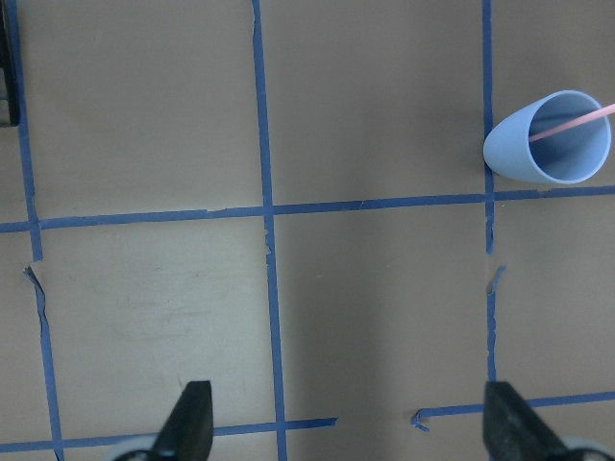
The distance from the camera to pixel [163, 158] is 45.6 centimetres.
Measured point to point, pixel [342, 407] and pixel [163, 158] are 32.8 centimetres apart.
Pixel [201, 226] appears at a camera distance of 46.4 centimetres.
